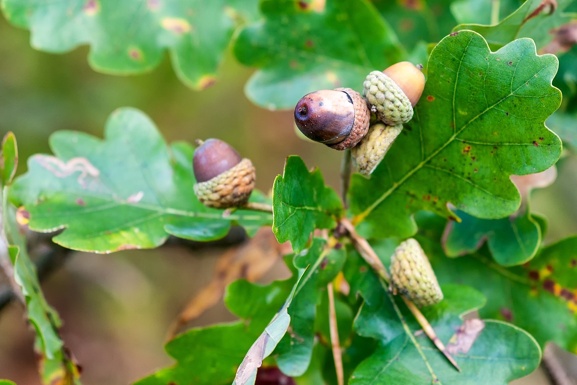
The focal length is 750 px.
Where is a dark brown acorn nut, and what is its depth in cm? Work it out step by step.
Pixel: (333, 117)
Edge pixels: (294, 112), (368, 121)
Apparent span = √((368 - 294)² + (121 - 112)²) = 75 px
Actual span ≈ 1.9 cm
Depth = focal length × actual span / apparent span = 750 × 1.9 / 75 = 19.0 cm
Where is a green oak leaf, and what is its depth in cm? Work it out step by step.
Pixel: (119, 189)
Edge pixels: (19, 178), (269, 215)
Apparent span = √((269 - 19)² + (215 - 178)²) = 253 px
Actual span ≈ 8.3 cm
Depth = focal length × actual span / apparent span = 750 × 8.3 / 253 = 24.6 cm
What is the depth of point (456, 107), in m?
0.205
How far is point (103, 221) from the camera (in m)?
0.237
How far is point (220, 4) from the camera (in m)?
0.311
